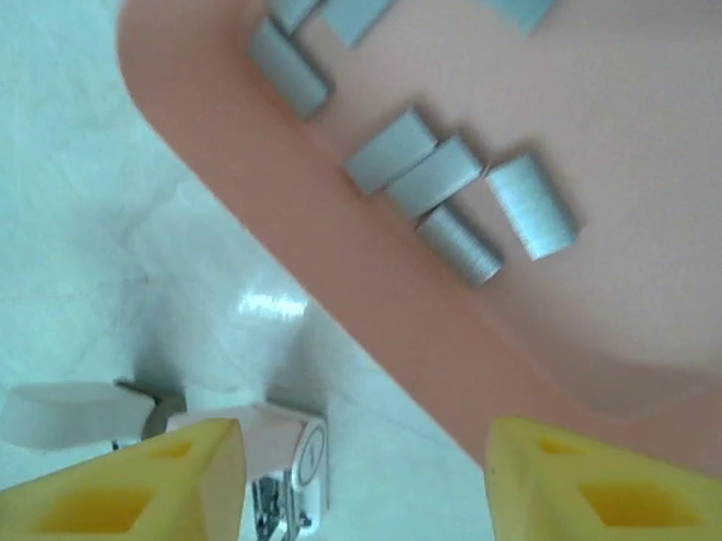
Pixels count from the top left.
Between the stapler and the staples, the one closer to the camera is the staples.
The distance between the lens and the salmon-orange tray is 0.16 metres.
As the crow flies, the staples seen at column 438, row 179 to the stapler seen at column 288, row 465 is 0.11 metres.
